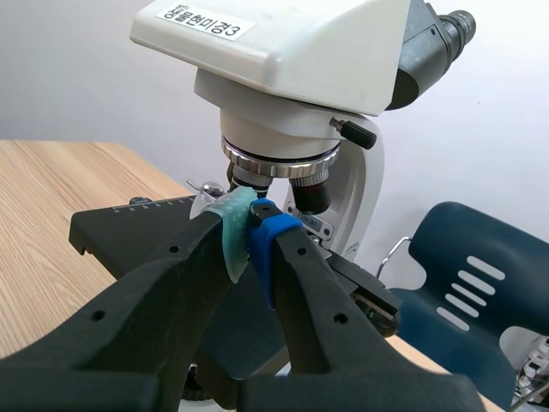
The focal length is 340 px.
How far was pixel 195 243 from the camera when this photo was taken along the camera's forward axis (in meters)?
0.094

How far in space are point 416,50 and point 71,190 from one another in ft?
1.860

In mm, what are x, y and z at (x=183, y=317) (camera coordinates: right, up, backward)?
(-26, -30, -88)

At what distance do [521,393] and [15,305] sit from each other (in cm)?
178.2

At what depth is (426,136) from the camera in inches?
43.51

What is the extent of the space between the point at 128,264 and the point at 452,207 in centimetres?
109.5

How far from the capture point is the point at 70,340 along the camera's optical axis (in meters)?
0.058

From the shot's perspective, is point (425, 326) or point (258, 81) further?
point (425, 326)

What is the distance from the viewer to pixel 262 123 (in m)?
0.145

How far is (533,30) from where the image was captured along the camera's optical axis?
0.935 m

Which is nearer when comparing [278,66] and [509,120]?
[278,66]

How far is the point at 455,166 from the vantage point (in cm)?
110.6

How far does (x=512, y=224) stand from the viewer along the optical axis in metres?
1.110

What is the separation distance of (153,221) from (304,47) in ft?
0.472

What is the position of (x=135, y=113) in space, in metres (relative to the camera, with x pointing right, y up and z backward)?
(-0.486, 0.306, -1.127)

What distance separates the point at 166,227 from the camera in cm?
20.7

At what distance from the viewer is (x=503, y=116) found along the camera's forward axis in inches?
40.24

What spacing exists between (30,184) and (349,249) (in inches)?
20.76

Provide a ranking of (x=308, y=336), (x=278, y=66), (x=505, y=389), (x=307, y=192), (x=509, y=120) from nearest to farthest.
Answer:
(x=308, y=336)
(x=278, y=66)
(x=307, y=192)
(x=505, y=389)
(x=509, y=120)

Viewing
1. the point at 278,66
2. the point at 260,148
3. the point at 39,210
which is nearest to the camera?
the point at 278,66

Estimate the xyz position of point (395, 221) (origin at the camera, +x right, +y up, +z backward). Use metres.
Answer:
(0.414, -0.061, -1.206)

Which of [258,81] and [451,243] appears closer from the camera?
[258,81]

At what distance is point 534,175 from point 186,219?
120.0cm
